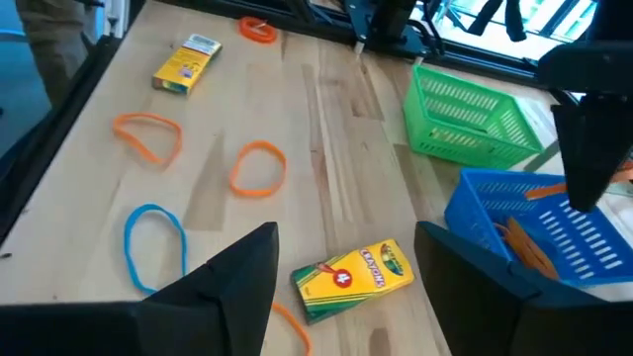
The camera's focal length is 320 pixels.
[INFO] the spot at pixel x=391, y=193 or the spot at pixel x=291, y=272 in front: spot at pixel x=291, y=272
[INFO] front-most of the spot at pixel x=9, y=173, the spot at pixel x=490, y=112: spot at pixel x=9, y=173
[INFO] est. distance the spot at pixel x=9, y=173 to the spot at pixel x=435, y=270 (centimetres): 30
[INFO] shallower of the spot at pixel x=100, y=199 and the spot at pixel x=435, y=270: spot at pixel x=435, y=270
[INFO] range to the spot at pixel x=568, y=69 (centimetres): 15
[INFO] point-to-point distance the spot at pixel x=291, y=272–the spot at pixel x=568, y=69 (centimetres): 21
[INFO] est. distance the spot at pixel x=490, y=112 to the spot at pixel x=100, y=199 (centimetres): 46
